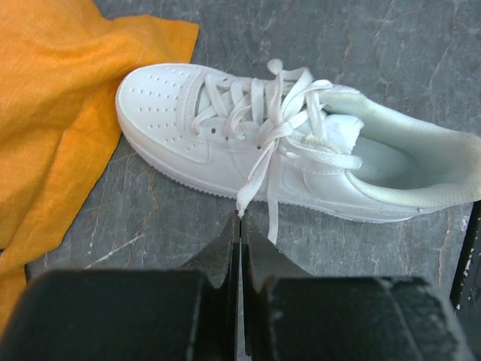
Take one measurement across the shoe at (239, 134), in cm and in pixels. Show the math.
Physical size ≈ 25.2 cm
Edges: (119, 87), (432, 211)
Apparent size = sqrt((432 - 119)^2 + (211 - 87)^2) = 337 px
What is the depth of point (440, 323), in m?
0.031
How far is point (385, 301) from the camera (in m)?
0.032
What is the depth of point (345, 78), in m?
0.300
